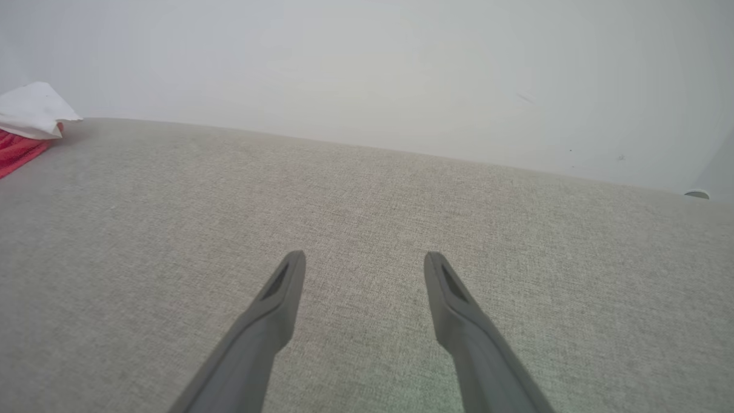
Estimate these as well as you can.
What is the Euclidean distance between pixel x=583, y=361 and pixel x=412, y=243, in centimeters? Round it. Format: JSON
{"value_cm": 10}
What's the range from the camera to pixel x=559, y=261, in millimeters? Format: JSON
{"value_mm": 179}
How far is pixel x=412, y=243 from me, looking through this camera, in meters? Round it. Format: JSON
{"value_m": 0.19}
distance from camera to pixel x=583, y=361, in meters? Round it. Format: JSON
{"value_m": 0.13}
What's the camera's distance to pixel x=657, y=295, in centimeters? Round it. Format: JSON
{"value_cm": 16}
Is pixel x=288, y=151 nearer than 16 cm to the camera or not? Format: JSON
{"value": false}
